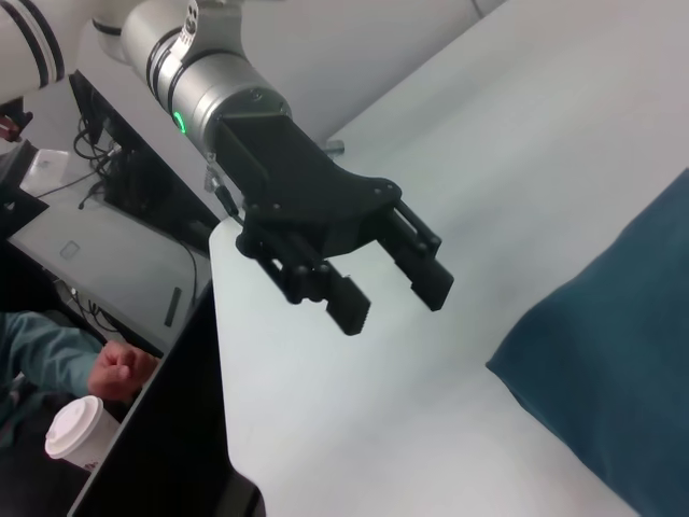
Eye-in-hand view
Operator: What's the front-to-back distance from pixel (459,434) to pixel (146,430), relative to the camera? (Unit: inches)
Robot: about 9.6 inches
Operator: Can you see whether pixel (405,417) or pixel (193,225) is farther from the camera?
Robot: pixel (193,225)
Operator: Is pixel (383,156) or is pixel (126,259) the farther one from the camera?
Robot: pixel (126,259)
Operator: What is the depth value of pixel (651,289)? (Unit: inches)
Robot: about 14.1 inches
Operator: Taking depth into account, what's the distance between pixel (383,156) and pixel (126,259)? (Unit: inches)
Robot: about 43.9 inches
